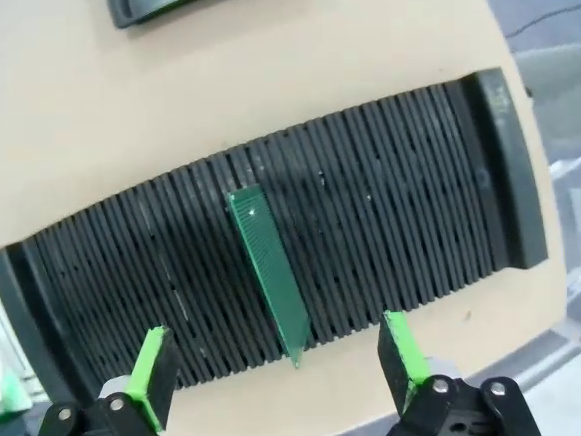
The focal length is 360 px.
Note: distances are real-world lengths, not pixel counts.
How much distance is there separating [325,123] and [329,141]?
0.015 metres

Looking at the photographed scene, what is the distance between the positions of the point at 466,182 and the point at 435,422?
10.01 inches

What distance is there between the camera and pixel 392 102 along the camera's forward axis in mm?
276

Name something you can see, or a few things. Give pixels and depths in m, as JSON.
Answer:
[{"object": "long black ribbed slotted rack", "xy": [396, 196], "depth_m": 0.283}, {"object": "thin green rectangular circuit board", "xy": [269, 271], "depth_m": 0.230}]

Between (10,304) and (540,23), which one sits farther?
(540,23)

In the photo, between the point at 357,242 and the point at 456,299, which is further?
the point at 456,299

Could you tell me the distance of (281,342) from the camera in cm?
28.7

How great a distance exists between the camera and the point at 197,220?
274 mm

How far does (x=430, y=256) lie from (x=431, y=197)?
0.050 meters

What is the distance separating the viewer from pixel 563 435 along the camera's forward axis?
95.9 cm

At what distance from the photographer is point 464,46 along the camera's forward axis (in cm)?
29.8

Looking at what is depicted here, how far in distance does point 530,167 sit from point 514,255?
0.264 ft

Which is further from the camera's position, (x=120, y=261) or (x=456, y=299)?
(x=456, y=299)

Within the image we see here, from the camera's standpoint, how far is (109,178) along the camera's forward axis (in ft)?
0.942

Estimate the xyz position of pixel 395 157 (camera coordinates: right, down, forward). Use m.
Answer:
(0.084, -0.049, 0.280)

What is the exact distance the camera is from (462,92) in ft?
0.908

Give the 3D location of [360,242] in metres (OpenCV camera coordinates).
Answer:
(0.056, 0.019, 0.286)

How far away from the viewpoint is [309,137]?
27.7cm
